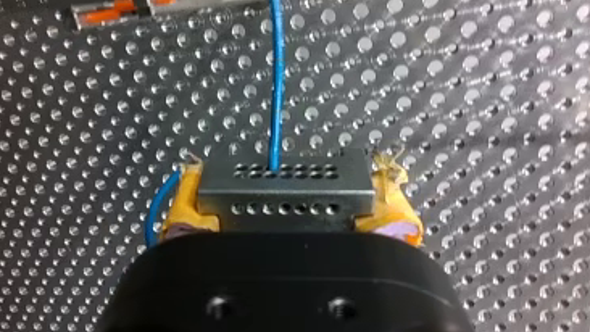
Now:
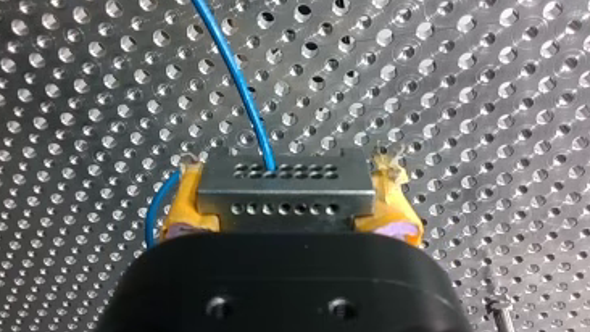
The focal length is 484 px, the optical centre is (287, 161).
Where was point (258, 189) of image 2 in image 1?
moved
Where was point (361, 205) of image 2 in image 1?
moved
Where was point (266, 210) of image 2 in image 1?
moved
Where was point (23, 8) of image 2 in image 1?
hidden
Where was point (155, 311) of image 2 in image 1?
on the gripper
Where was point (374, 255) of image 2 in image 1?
on the gripper
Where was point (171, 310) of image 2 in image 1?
on the gripper
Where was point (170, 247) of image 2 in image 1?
on the gripper
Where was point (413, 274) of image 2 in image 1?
on the gripper
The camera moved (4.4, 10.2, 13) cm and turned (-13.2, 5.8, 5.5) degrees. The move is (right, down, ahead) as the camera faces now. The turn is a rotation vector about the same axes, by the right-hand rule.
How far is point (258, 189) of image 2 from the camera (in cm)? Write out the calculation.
Same point in image 1: it moved, so can't triangulate
Depth ≈ 12.5 cm
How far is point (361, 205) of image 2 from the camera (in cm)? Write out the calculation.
Same point in image 1: it moved, so can't triangulate
Depth ≈ 12.5 cm
